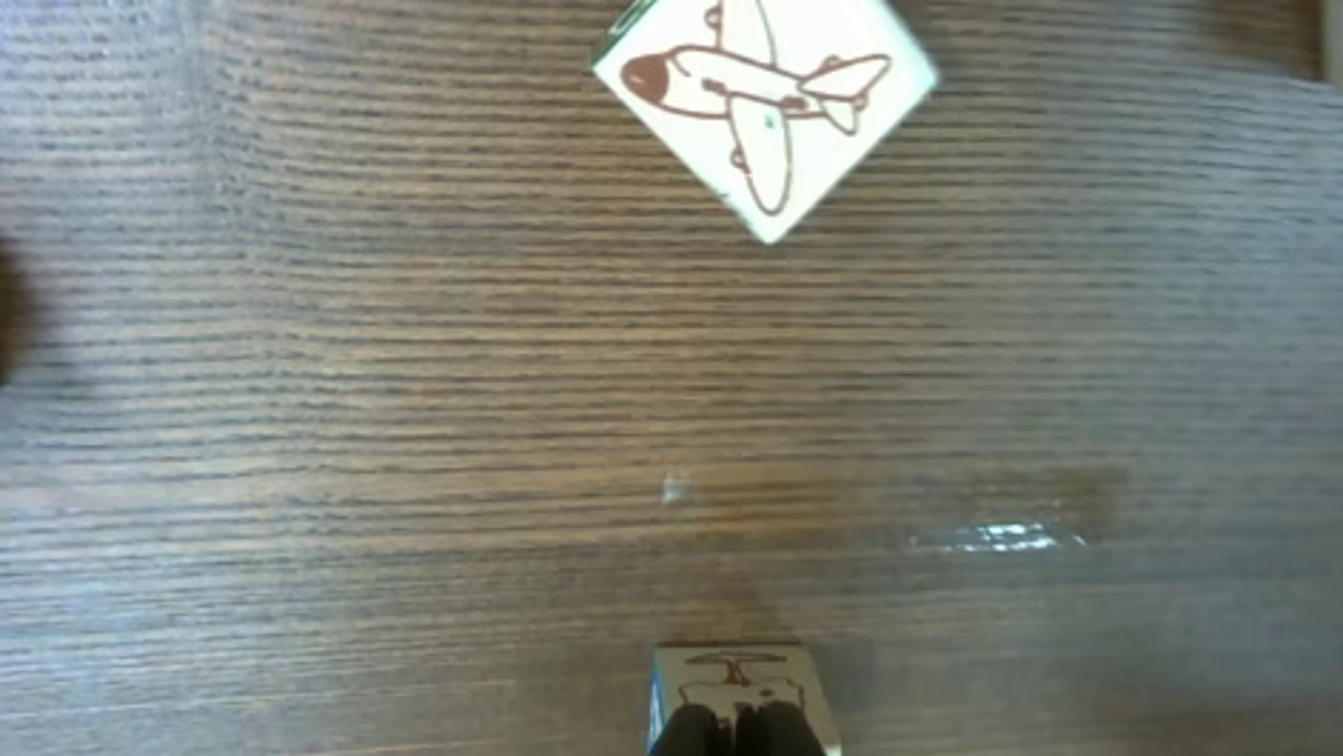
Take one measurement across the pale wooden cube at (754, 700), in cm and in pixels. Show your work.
Physical span ≈ 3.4 cm
Endpoints: (650, 686), (828, 710)
Span in the image = √((828 - 650)² + (710 - 686)²) = 180 px
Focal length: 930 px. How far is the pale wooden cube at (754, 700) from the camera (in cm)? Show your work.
Distance from the camera = focal length × physical span / span in the image = 930 × 3.4 / 180 = 17.6 cm
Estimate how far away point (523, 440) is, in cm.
15.7
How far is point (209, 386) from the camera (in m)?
0.14
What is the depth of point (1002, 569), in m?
0.18
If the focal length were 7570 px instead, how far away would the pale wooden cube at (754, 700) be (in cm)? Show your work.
Distance from the camera = focal length × physical span / span in the image = 7570 × 3.4 / 180 = 143.0 cm
